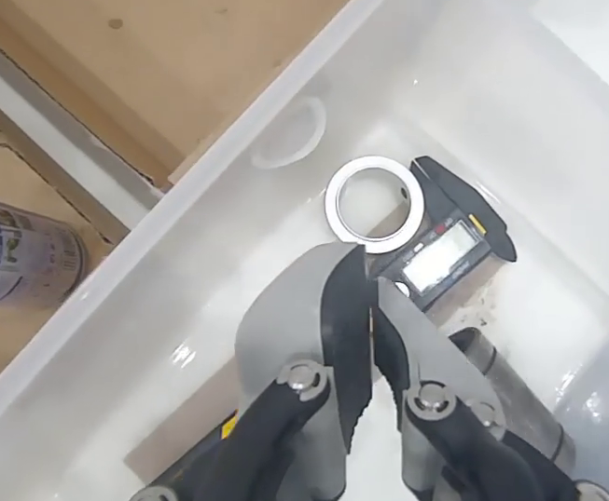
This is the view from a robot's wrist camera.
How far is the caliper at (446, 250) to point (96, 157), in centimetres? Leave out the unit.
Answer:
18.7
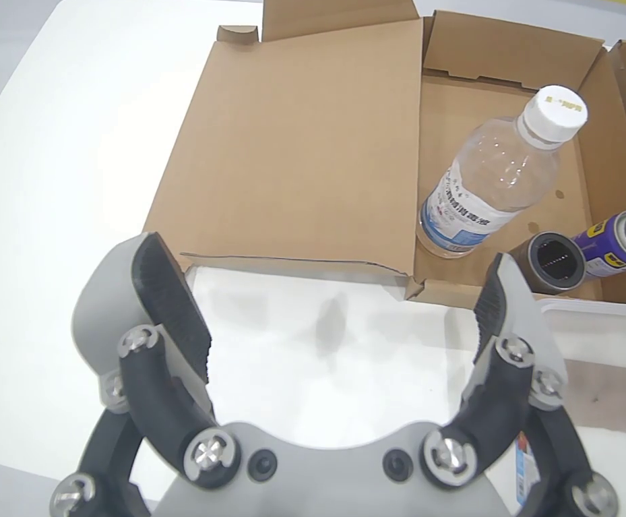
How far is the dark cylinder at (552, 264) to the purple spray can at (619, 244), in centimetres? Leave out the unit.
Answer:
5.0
